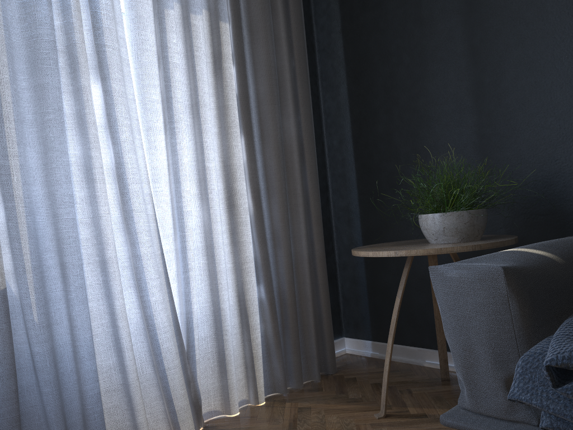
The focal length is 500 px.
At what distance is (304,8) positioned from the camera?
2.69 metres

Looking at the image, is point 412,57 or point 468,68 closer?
point 468,68

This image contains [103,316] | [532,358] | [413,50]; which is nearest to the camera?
[532,358]

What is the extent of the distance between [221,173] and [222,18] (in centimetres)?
64

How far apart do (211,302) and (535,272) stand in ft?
3.89

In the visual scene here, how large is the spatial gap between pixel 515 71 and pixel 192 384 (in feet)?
5.68

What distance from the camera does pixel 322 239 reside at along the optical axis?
2.35 metres

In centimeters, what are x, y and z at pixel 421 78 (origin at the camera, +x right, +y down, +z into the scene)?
(62, -66, 226)

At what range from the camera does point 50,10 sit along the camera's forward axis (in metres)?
1.56

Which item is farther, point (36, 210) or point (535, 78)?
point (535, 78)

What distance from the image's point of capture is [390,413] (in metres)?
1.82

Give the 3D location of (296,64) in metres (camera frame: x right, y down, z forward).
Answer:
(0.05, -0.74, 2.32)

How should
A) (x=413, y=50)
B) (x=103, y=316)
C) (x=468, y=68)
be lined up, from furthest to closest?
(x=413, y=50)
(x=468, y=68)
(x=103, y=316)

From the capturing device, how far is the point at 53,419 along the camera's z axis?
4.86 ft

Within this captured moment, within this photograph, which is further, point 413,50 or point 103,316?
point 413,50

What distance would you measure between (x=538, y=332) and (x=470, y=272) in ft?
0.65

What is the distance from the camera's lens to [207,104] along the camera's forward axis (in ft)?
6.46

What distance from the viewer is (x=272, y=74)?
7.20ft

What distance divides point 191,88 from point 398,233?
3.87ft

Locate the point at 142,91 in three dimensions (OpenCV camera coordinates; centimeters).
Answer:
(-53, -48, 181)

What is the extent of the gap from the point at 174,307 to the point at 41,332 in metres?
0.47

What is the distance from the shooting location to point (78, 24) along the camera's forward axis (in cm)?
160

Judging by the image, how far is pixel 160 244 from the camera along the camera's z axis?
180cm
